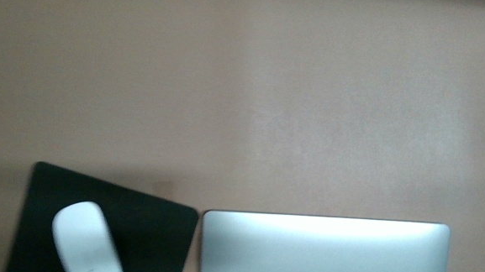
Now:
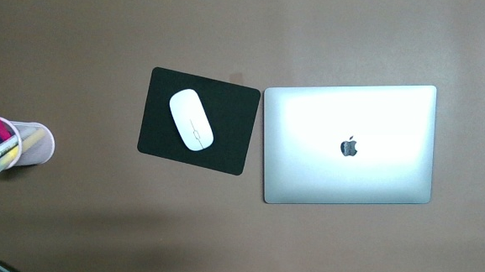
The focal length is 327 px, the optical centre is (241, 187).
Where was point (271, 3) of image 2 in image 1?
[224, 85]
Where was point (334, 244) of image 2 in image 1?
out of view
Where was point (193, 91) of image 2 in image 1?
[95, 204]
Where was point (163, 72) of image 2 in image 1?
[51, 171]
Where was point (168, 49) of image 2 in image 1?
[61, 137]
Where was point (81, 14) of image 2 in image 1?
out of view
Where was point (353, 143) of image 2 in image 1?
out of view
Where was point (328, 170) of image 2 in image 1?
out of view
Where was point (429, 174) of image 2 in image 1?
out of view
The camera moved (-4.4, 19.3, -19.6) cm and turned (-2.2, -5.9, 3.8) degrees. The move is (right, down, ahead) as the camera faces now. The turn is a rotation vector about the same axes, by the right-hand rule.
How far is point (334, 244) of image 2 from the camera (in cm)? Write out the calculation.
Same point in image 1: out of view, so can't triangulate
Estimated depth ≈ 61.8 cm
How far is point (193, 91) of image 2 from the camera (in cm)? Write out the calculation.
Same point in image 1: (95, 204)
Lens distortion: small
Without the rotation = (95, 204) rotated by (2.2, 5.9, -3.8) degrees = (135, 199)
Shift in y = 199 - 91 = 108 px
Pixels from centre = 199 - 187 = 12 px
Depth = (focal length * move down - pixels from centre * move ahead) / shift = (327 * 19.3 - 12 * (-19.6)) / 108 = (6311.1 - (-235.2)) / 108 = 6546.3 / 108 = 60.6 cm
